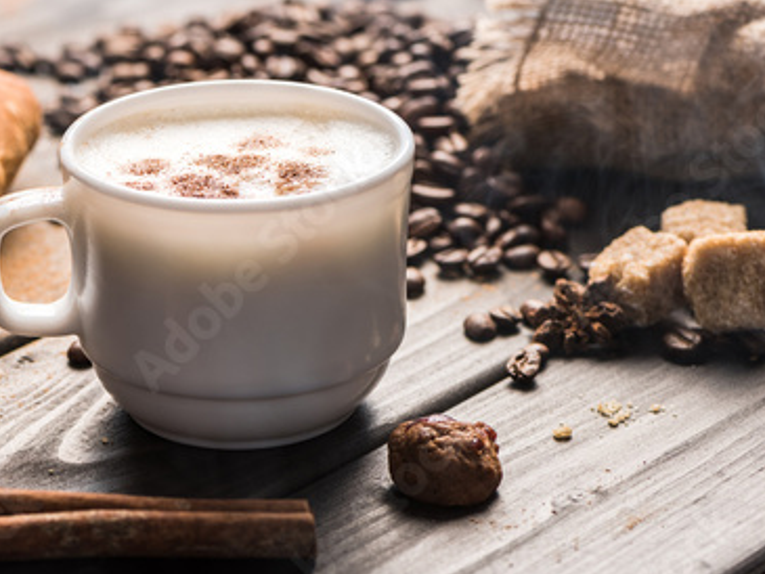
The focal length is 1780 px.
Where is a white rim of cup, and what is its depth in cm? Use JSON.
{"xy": [235, 206], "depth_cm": 40.3}
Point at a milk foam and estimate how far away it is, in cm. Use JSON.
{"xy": [237, 153], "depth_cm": 44.8}
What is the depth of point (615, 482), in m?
0.435
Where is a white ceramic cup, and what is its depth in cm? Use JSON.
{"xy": [223, 281], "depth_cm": 41.2}
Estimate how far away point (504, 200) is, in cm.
56.9
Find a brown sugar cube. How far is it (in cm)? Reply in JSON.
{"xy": [738, 281], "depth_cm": 49.0}
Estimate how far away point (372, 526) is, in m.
0.422
